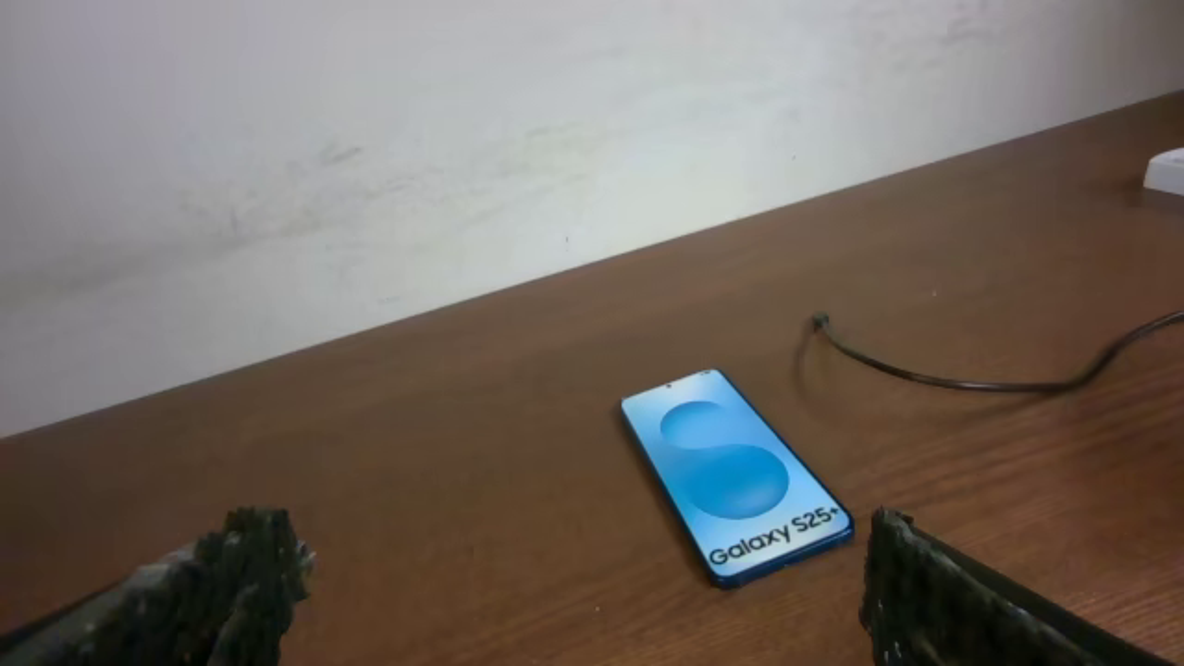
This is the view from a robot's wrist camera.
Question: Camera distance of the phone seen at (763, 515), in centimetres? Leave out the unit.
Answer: 30.1

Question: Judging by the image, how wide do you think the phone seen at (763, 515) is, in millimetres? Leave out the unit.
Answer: 72

